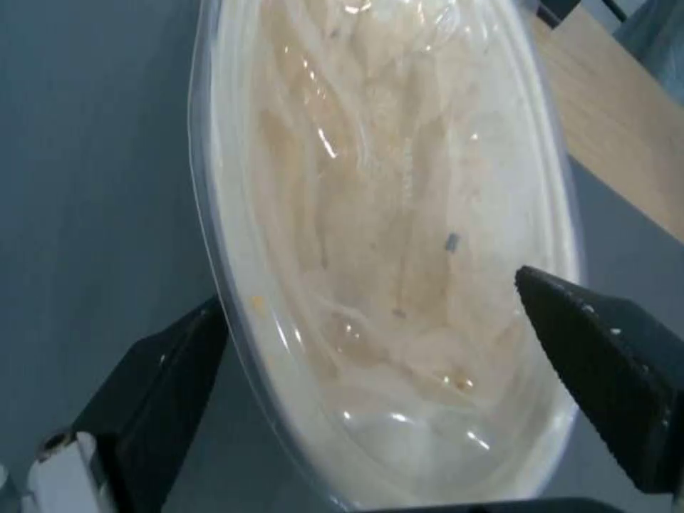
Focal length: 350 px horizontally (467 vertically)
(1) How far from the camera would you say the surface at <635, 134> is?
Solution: About 42.4 centimetres.
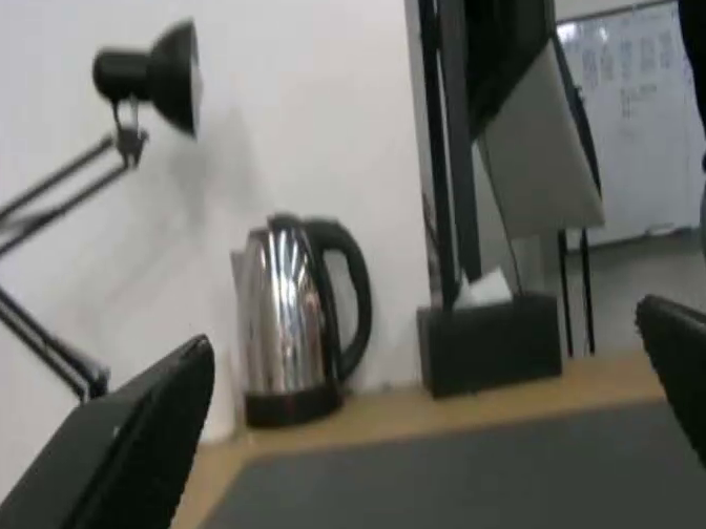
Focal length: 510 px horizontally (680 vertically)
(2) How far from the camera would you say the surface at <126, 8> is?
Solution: About 87.0 centimetres.
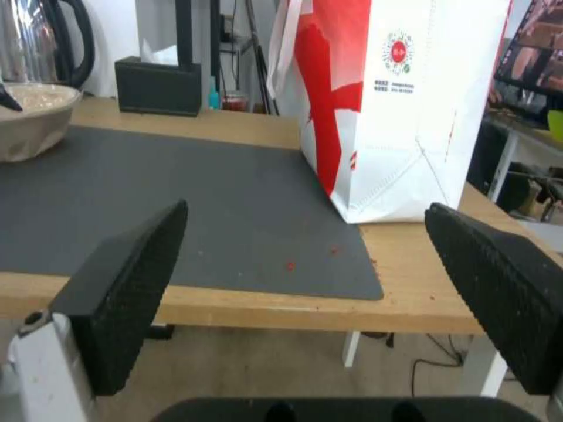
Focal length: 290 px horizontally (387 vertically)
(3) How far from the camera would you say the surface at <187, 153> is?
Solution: About 59.1 centimetres.
